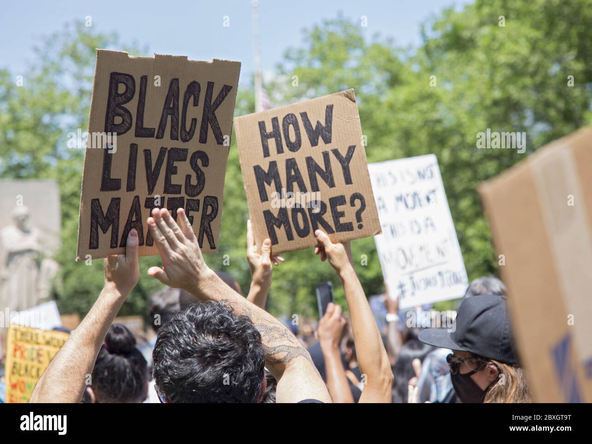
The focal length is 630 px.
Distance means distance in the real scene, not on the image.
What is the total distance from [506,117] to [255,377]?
59.5ft

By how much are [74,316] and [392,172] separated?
4248 mm

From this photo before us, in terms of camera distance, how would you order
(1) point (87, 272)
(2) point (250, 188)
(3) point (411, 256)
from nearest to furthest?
(2) point (250, 188) → (3) point (411, 256) → (1) point (87, 272)

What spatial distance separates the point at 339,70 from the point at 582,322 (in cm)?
2686

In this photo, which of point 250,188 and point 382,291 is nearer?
point 250,188

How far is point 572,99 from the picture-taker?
1777 centimetres

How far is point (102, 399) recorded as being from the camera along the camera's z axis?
319 centimetres

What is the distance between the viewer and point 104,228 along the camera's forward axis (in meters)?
2.45

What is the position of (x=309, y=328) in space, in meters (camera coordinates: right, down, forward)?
(0.38, 3.07, 18.05)

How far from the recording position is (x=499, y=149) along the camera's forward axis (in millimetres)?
19330

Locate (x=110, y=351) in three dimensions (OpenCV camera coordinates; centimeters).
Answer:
(-96, 67, 328)

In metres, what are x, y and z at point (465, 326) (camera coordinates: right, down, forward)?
(0.70, 0.44, 2.62)

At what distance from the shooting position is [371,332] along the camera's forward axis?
8.04ft

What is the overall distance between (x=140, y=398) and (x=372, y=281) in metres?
21.6

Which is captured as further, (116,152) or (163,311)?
(163,311)

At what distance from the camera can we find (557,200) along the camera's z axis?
99 centimetres

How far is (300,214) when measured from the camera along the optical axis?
9.81 feet

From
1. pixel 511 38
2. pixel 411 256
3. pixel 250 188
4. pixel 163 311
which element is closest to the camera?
pixel 250 188

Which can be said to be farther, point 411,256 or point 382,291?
point 382,291

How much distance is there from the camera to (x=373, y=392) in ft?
7.68

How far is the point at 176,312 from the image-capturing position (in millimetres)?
2127

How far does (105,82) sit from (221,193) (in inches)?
28.0

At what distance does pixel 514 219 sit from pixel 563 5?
19.0 m
